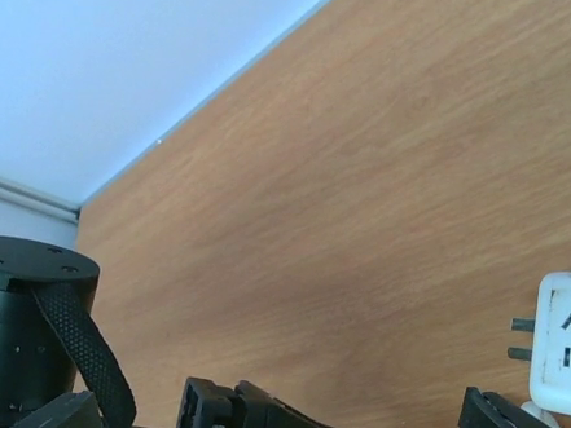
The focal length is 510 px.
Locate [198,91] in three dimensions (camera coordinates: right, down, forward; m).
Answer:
(-0.111, -0.156, 0.656)

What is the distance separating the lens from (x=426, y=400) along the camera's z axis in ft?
0.955

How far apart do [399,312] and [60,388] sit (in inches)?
8.34

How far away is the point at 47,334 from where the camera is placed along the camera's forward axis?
177 mm

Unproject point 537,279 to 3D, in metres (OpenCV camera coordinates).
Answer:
(0.135, 0.035, 0.271)

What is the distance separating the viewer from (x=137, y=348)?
54.6cm

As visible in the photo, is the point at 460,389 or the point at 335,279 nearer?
the point at 460,389

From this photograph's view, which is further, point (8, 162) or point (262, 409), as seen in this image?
point (8, 162)

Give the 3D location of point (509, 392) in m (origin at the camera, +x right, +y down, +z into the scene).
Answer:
(0.117, 0.093, 0.261)

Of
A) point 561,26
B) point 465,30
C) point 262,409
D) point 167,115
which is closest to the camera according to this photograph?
point 262,409

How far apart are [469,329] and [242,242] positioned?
9.36 inches

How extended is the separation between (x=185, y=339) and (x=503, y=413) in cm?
43.7

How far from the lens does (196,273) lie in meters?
0.513

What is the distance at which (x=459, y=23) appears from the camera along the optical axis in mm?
377

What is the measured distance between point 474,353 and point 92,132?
0.609 m

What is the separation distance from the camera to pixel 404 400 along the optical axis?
30.1cm

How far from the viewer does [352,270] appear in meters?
0.367

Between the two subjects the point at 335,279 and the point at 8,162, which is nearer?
the point at 335,279

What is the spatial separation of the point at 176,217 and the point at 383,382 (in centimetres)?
34.2

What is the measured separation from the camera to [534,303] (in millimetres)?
268

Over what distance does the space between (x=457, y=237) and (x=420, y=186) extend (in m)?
0.050

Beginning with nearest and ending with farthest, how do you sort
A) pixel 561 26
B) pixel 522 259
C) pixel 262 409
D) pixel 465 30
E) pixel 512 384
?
1. pixel 262 409
2. pixel 512 384
3. pixel 522 259
4. pixel 561 26
5. pixel 465 30

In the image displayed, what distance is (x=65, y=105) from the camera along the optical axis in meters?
0.665
